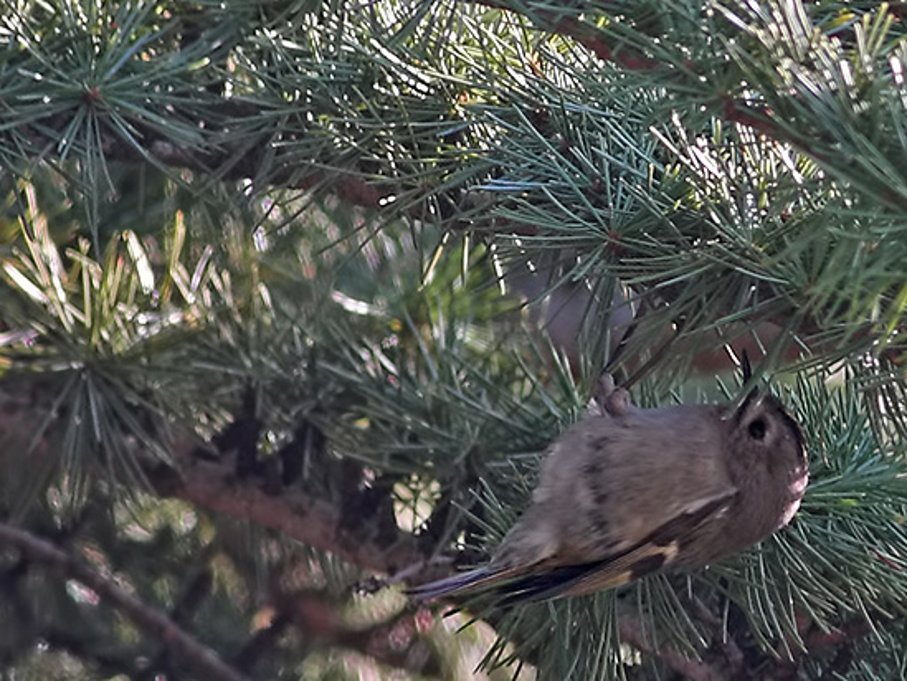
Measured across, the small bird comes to 38 mm.
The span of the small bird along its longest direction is 85 mm.
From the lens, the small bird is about 447 mm away.
